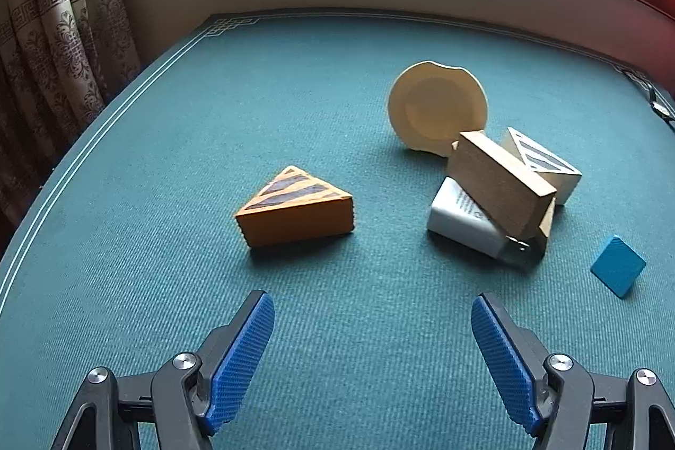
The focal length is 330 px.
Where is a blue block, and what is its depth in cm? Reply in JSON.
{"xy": [619, 264], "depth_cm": 15.3}
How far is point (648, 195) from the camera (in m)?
0.204
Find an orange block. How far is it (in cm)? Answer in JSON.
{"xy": [297, 206], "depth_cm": 15.4}
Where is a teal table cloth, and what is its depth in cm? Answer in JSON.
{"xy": [371, 424], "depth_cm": 11.7}
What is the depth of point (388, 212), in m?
0.190
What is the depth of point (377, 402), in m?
0.124
